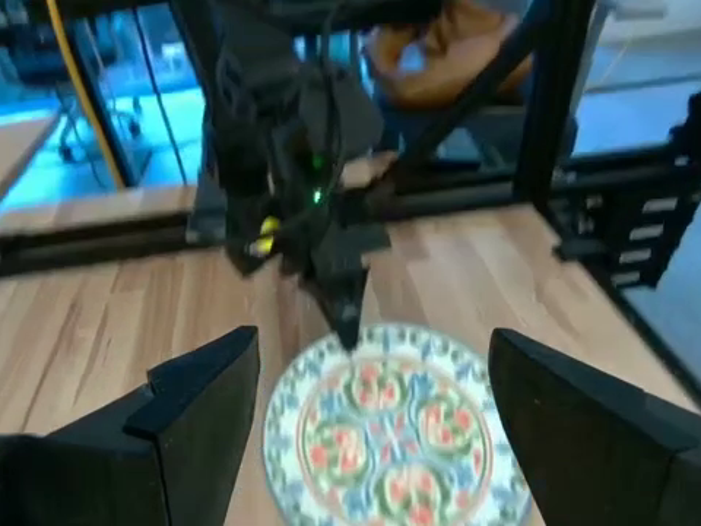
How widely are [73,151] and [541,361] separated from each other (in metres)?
2.893

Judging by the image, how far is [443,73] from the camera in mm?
1231

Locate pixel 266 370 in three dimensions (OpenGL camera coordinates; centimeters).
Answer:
(-8.2, -10.4, -45.2)

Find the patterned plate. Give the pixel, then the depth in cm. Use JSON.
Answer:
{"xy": [389, 421], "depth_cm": 39.2}

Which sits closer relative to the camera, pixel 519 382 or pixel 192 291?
pixel 519 382

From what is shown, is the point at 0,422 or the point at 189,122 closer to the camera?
the point at 0,422

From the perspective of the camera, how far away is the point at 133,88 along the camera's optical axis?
278.3 cm

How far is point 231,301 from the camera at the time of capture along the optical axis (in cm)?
52.9

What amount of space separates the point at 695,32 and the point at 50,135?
11.462ft

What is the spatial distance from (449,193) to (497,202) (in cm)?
6.2

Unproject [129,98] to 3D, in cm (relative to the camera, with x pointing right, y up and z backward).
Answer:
(-135.0, 100.2, -278.7)

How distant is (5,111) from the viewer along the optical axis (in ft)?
8.287

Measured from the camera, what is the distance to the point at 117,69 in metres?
2.778

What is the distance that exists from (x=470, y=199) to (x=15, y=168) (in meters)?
0.841

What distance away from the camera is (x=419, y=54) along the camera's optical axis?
1.267 meters

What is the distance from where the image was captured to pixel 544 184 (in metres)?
0.614

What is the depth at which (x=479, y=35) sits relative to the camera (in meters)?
1.280

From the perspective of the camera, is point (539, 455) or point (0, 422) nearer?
point (539, 455)
